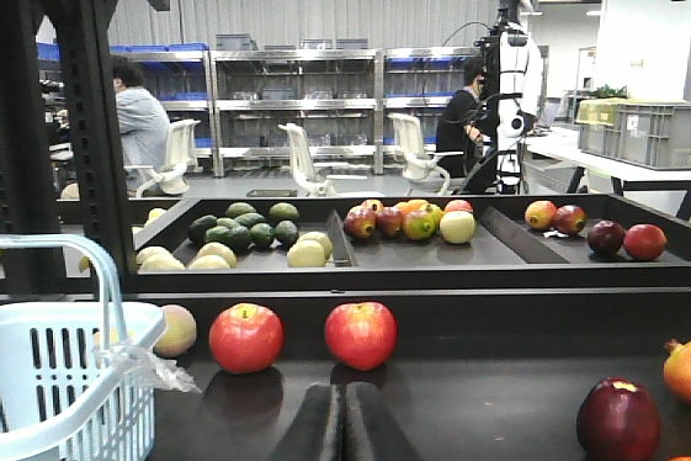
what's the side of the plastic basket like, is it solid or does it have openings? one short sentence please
it has rows of narrow upright slots cut into it.
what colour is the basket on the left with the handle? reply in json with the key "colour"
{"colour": "light blue"}
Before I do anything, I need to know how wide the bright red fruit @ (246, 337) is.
98 millimetres
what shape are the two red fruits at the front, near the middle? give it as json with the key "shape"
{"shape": "round"}
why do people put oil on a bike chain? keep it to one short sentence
it cuts down friction and helps stop the chain from rusting.
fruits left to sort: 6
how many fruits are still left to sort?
6 fruits
